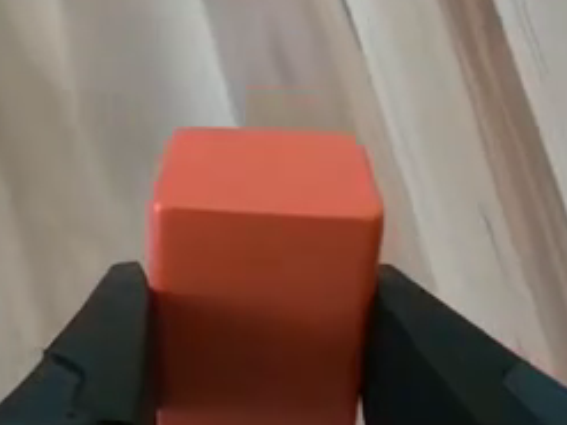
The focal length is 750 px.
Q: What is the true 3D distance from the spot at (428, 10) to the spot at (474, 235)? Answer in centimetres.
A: Approximately 6.8 centimetres.
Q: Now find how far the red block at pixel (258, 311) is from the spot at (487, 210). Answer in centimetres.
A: I'd say 13.9 centimetres.
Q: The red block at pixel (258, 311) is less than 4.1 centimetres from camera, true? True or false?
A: false
